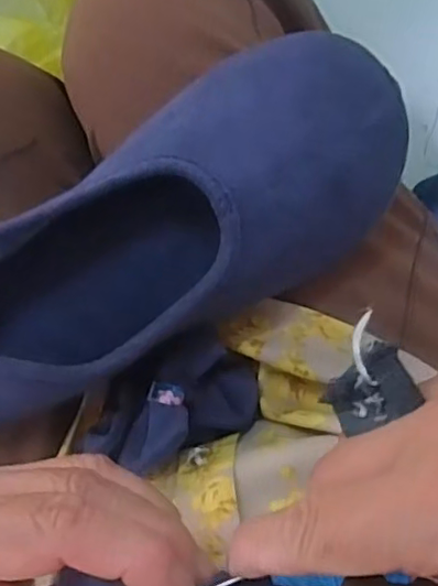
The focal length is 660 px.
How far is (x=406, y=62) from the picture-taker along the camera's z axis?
0.791 metres

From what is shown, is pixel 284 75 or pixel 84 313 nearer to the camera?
pixel 284 75

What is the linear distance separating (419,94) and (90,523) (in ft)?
2.388

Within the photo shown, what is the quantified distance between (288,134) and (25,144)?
15.5cm

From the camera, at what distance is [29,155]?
36.0cm

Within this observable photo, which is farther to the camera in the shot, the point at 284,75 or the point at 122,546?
the point at 284,75

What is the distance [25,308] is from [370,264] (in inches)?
6.58

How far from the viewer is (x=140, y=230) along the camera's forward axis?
0.320m

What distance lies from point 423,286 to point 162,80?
0.550ft

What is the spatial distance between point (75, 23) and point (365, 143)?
0.596 ft

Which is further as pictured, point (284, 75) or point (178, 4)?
point (178, 4)

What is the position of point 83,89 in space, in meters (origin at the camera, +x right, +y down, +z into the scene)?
(-0.072, -0.106, 0.371)

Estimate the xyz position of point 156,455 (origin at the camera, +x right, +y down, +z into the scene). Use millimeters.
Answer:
(-28, 73, 291)

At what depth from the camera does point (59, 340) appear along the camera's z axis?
32.0cm

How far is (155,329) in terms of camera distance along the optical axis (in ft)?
0.925

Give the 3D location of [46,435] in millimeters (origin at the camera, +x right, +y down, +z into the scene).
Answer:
(-89, 74, 337)

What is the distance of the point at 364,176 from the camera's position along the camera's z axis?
0.282m

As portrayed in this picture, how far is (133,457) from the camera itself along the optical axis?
300mm

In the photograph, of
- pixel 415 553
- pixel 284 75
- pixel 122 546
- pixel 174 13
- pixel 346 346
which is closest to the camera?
pixel 415 553

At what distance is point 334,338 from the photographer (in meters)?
0.316

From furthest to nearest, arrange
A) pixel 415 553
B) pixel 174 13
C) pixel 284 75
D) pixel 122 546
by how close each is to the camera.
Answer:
pixel 174 13 > pixel 284 75 > pixel 122 546 > pixel 415 553

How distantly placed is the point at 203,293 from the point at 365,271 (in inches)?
3.44

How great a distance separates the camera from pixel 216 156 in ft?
0.918
